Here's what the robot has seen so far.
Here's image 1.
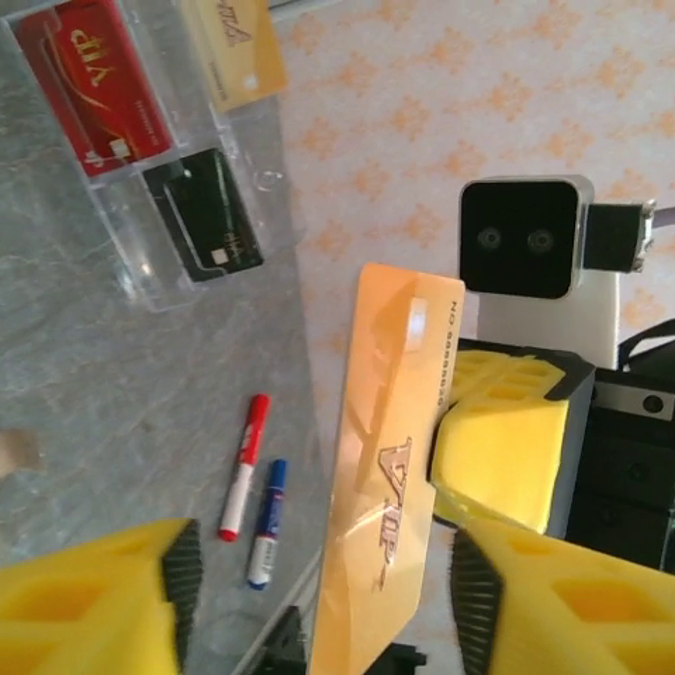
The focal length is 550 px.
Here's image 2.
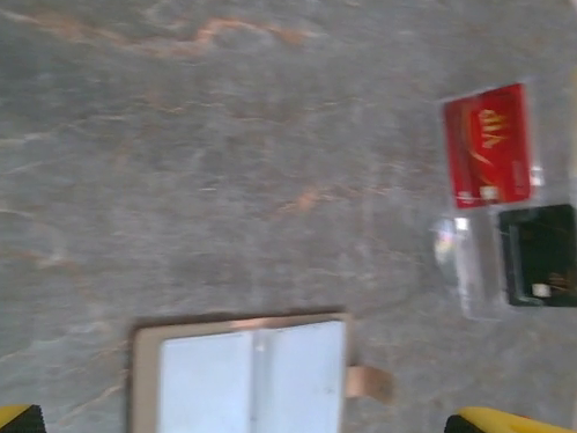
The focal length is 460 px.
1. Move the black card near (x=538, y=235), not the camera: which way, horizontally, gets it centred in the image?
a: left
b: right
a: left
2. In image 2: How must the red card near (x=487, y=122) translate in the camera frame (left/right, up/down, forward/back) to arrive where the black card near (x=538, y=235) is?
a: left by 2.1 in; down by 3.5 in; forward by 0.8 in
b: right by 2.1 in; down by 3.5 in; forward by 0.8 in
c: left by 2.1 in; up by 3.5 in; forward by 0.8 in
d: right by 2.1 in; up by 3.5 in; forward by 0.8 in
b: right by 2.1 in; down by 3.5 in; forward by 0.8 in
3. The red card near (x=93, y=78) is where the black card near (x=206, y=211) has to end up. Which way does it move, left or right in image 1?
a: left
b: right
a: left
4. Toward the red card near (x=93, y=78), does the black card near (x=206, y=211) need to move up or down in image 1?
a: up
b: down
a: up
